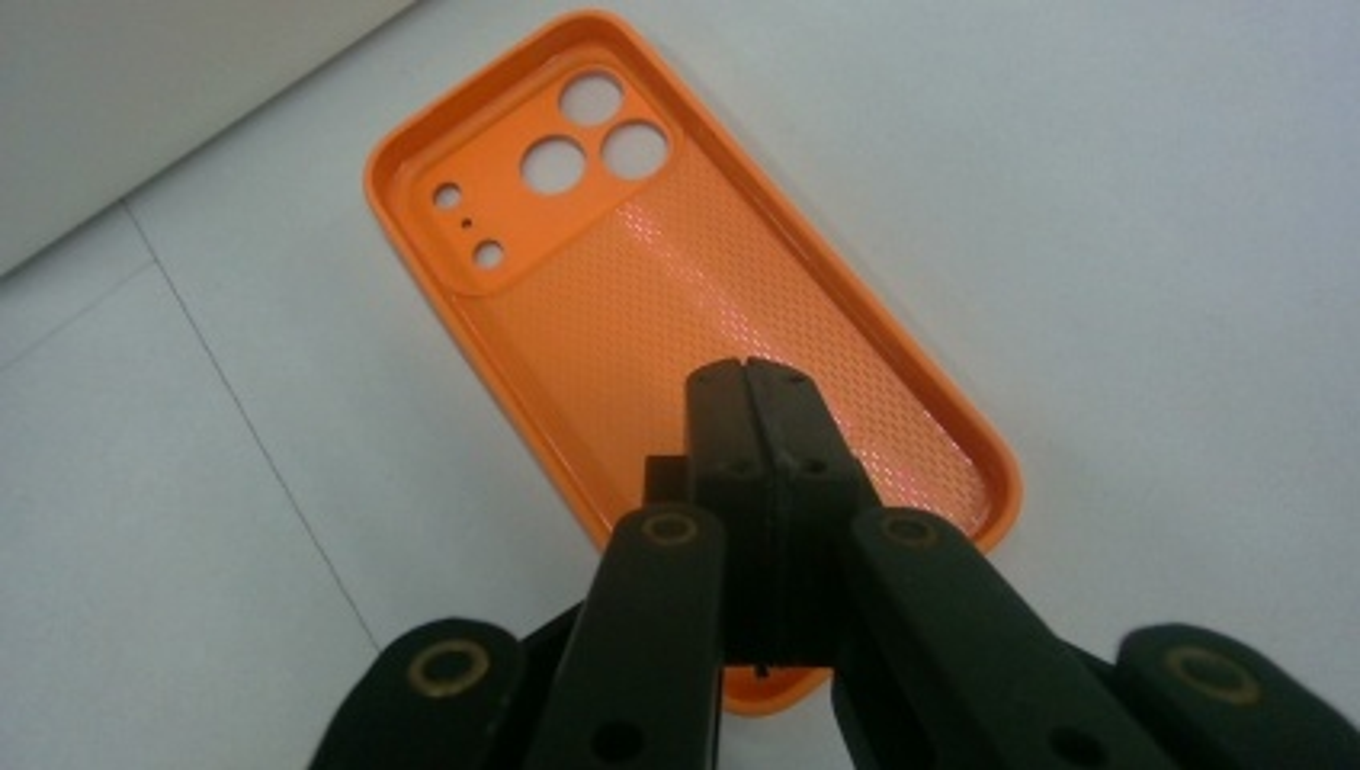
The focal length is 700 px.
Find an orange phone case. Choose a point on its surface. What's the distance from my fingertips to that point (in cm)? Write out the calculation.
Where the fingertips would meet: pixel (733, 425), depth ≈ 11.2 cm
Orange phone case: pixel (652, 274), depth ≈ 16.1 cm
Forward = object depth - fingertip depth = 16.1 - 11.2 = 4.9 cm
Right of the fingertips ≈ -1.5 cm
Down from the fingertips ≈ -3.2 cm
Total distance = √(forward² + right² + down²) = √(4.9² + (-1.5)² + (-3.2)²) = 6.0 cm
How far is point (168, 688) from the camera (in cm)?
15.0
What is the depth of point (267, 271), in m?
0.175
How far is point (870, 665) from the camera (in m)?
0.067
